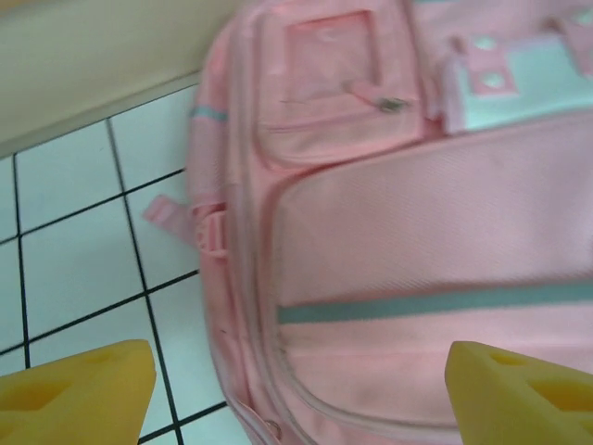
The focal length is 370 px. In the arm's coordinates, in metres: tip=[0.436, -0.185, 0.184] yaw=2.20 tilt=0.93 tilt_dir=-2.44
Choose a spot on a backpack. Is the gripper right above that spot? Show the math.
Backpack: at (390, 158)
Spot straight below the gripper: (317, 383)
Error right in the image: about 0.046 m
Error up in the image: about 0.117 m
Image right, in the arm's axes = (cos(yaw), sin(yaw)) = (cos(2.20), sin(2.20)) = (-0.589, 0.808)
Image up, in the arm's axes = (-sin(yaw), cos(yaw)) = (-0.808, -0.589)
Move = error right * image right + error up * image up = 0.046 * (-0.589, 0.808) + 0.117 * (-0.808, -0.589) = (-0.122, -0.032) m
Target = tip + move = (0.436, -0.185) + (-0.122, -0.032) = (0.314, -0.217) m
Distance to move = sqrt((-0.122)^2 + (-0.032)^2) = 0.126 m
Lined up (within 0.02 m)? 0.126 >= 0.02, so no
